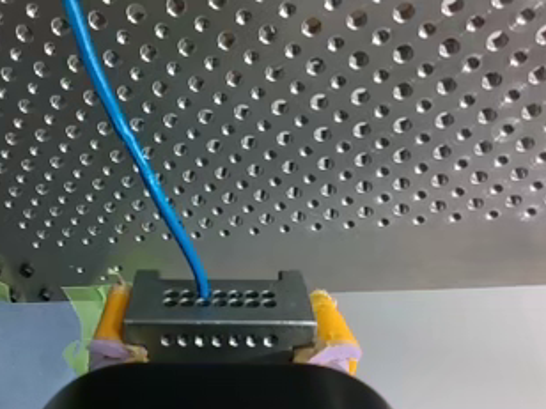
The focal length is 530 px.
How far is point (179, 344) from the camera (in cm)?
11.7
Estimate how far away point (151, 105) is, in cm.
29.4
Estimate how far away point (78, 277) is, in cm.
41.0
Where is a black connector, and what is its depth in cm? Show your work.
Location: (217, 310)
Opposite edges: (125, 315), (314, 317)
Apparent size = sqrt((314 - 125)**2 + (317 - 315)**2) = 189 px
Actual size ~ 4.1 cm
Depth = focal length * actual size / apparent size = 530 * 4.1 / 189 = 11.5 cm
